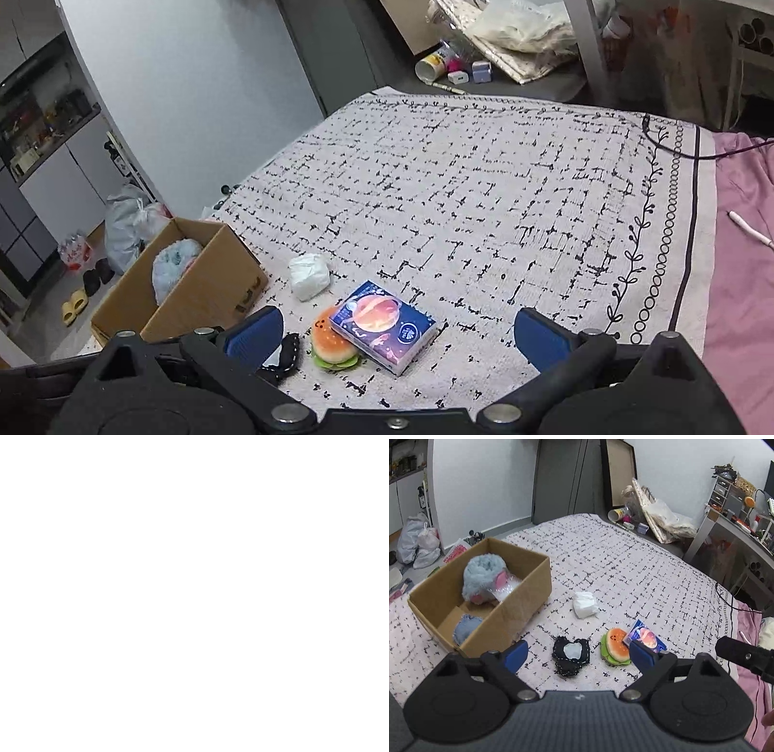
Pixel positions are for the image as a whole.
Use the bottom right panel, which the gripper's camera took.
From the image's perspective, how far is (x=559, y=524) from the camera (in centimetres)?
58.6

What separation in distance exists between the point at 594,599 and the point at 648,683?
0.26m

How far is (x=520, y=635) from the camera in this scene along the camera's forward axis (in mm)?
280

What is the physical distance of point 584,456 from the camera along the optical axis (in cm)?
98.8

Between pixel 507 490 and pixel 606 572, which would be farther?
pixel 507 490

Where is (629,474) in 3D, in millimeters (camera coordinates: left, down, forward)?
(-297, -734, 837)

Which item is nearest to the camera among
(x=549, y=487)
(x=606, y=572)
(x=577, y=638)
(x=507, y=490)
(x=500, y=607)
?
(x=500, y=607)

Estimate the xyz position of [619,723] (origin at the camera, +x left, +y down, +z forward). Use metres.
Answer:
(-0.012, 0.039, 0.045)

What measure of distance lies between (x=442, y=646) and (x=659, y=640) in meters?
0.37

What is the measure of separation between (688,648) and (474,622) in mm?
383

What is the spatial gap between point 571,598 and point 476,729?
1.036ft

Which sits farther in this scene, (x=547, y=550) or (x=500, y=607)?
(x=547, y=550)

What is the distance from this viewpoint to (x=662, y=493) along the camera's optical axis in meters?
0.85

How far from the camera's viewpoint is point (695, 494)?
722 millimetres

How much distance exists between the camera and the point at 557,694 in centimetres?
6.0

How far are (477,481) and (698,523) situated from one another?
4.796 ft

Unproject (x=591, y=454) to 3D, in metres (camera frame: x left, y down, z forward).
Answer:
(-0.083, -1.023, 0.952)

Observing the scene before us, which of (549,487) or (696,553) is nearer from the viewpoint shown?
(696,553)

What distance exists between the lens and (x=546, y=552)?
0.45m

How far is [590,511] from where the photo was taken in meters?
1.23

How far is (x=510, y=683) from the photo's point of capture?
0.06 m

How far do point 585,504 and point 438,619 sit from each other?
126.8cm

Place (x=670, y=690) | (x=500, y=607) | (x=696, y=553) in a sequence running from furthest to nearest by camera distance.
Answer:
(x=696, y=553), (x=500, y=607), (x=670, y=690)
